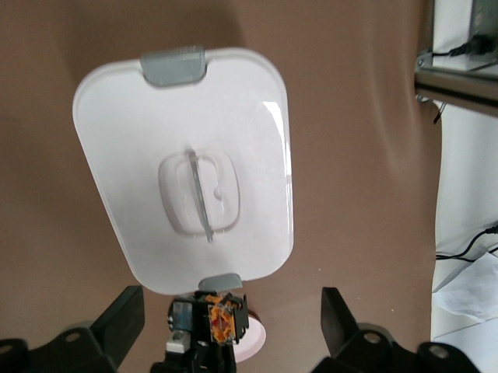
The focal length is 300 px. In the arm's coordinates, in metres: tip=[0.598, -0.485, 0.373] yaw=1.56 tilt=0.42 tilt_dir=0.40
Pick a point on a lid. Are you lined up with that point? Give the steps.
Lid: pixel (187, 151)
Where the gripper would land: (208, 157)
Offset right in the picture ~ -0.023 m
Offset up in the picture ~ 0.010 m
Picture right, in the arm's axes = (cos(yaw), sin(yaw)) = (cos(1.56), sin(1.56)) = (0.011, 1.000)
Picture up, in the arm's axes = (-sin(yaw), cos(yaw)) = (-1.000, 0.011)
Move = offset right * picture right + offset up * picture up = -0.023 * (0.011, 1.000) + 0.010 * (-1.000, 0.011) = (-0.010, -0.023) m
Goal = tip + move = (0.598, -0.485) + (-0.010, -0.023) = (0.588, -0.508) m
Length of the move = sqrt((-0.010)**2 + (-0.023)**2) = 0.025 m
Lined up (within 0.02 m)? 0.025 >= 0.02, so no
